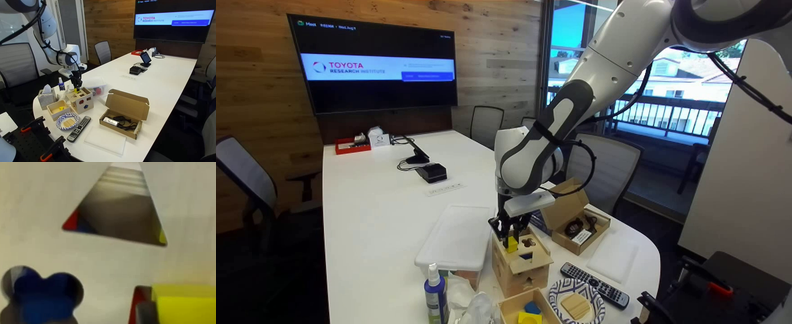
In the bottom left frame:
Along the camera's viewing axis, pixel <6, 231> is 0.176 meters out.
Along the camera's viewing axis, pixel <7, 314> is 0.192 meters out.
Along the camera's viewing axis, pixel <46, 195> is 0.174 meters out.
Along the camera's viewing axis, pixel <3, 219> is 0.175 meters out.
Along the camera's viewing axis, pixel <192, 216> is 0.177 meters out.
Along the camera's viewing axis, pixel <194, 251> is 0.181 meters out.
